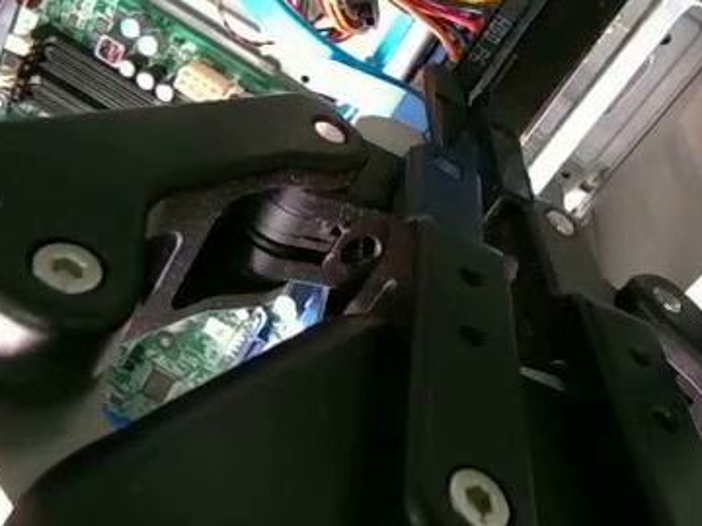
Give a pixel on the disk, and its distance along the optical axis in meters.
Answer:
(552,41), 0.149 meters

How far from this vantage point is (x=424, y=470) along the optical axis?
0.221 feet

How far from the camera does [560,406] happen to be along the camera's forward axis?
0.300 ft

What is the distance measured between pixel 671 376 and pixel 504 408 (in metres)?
0.03

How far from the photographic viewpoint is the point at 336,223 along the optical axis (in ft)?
0.37

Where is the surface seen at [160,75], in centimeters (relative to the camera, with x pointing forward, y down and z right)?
(31.7, -7.8, -7.8)

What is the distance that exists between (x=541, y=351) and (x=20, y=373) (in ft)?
0.21

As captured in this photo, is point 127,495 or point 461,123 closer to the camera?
point 127,495

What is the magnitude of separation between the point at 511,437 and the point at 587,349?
0.078 feet

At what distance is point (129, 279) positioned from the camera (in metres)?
0.07

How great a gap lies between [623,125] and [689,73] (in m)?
0.03

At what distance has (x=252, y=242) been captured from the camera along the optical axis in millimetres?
111

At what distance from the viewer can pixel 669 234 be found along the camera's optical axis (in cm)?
23.6

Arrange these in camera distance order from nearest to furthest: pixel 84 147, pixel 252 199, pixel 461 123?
pixel 84 147 < pixel 252 199 < pixel 461 123

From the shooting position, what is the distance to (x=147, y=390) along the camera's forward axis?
0.42m

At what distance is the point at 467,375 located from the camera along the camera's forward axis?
0.263 feet

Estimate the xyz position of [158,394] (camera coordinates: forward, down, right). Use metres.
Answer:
(0.424, 0.068, -0.100)

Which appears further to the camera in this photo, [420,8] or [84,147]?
[420,8]
